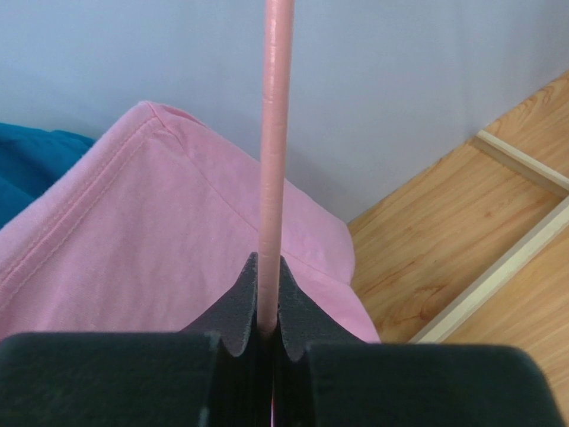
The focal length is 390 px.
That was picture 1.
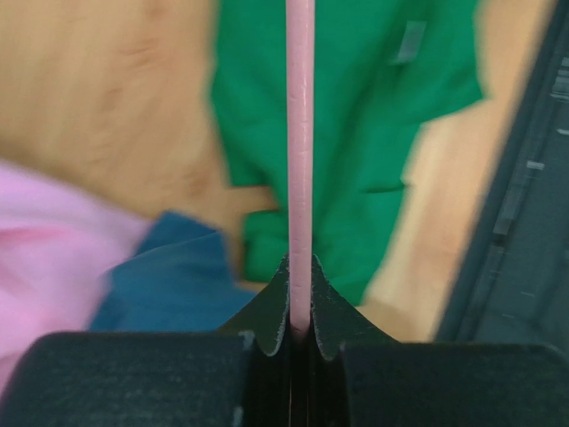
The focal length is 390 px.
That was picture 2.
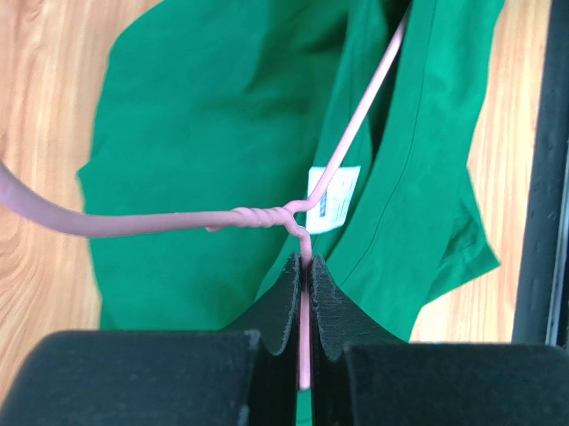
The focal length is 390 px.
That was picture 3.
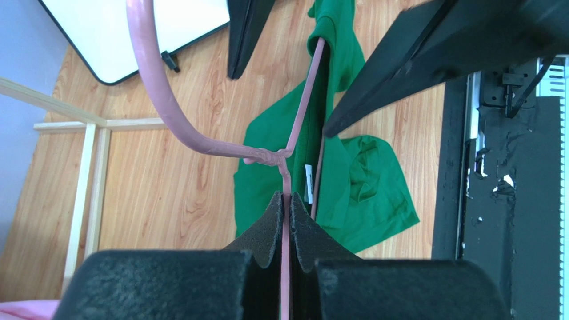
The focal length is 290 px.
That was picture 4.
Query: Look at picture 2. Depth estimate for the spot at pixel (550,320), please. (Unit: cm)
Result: 37.1 centimeters
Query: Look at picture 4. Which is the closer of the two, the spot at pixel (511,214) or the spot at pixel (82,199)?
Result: the spot at pixel (511,214)
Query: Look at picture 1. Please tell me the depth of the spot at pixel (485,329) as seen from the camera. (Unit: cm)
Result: 41.9 centimeters
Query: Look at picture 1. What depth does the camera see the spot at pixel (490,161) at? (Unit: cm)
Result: 49.1 centimeters
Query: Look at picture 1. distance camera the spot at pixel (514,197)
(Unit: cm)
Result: 46.1 centimeters
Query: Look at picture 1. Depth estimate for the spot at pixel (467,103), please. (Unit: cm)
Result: 45.6 centimeters
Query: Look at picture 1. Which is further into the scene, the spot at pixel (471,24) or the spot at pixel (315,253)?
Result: the spot at pixel (471,24)
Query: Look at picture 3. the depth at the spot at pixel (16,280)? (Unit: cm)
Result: 26.7 centimeters
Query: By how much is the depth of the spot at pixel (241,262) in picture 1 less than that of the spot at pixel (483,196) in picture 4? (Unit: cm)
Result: 17.0 centimeters
